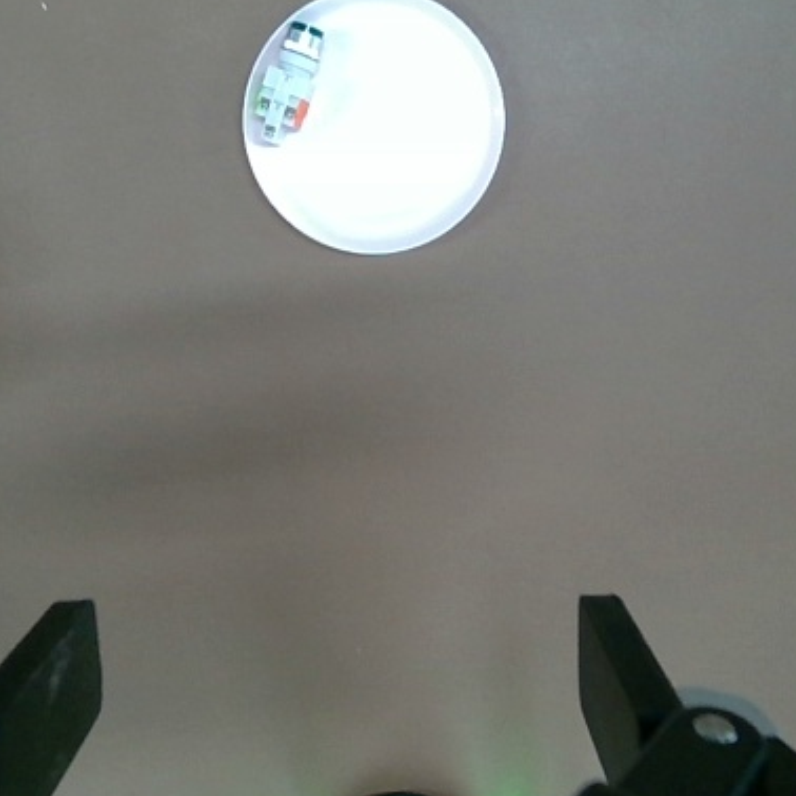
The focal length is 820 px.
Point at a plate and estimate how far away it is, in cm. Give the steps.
Position in the image: (390, 161)
Endpoints: (243, 121), (504, 121)
Size in the image = 504 - 243 = 261 px
Physical size: about 18.4 cm
Distance from the camera = focal length * physical size / size in the image = 820 * 18.4 / 261 = 57.8 cm
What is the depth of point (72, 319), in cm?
62.2
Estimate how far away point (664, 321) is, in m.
0.609
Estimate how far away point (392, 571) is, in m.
0.652
